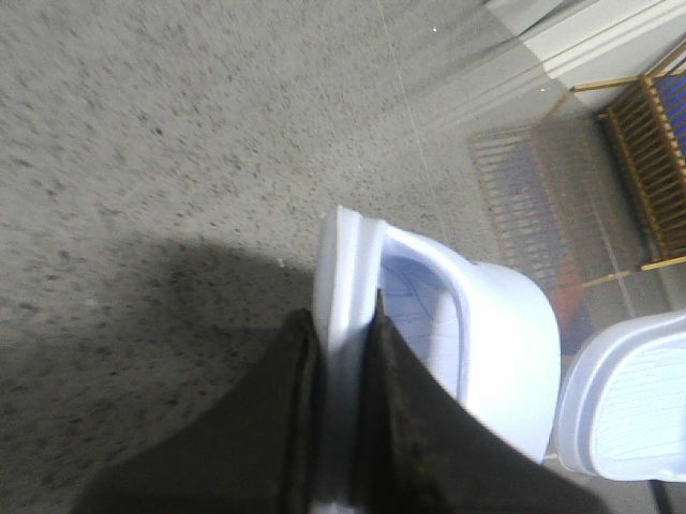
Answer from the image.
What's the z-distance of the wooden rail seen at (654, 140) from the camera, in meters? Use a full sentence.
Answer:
The range from the camera to the wooden rail seen at (654, 140) is 1.201 meters.
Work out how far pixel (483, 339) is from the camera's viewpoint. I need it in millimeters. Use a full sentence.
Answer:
Along the camera's viewing axis, pixel (483, 339) is 166 millimeters out.
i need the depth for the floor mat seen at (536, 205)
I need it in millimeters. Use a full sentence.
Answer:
In this image, the depth of the floor mat seen at (536, 205) is roughly 672 millimeters.
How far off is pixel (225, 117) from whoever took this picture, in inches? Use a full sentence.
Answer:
Measured from the camera, pixel (225, 117) is 10.4 inches away.
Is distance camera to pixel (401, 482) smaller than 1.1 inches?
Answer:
No
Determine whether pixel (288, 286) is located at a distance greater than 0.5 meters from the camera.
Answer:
No
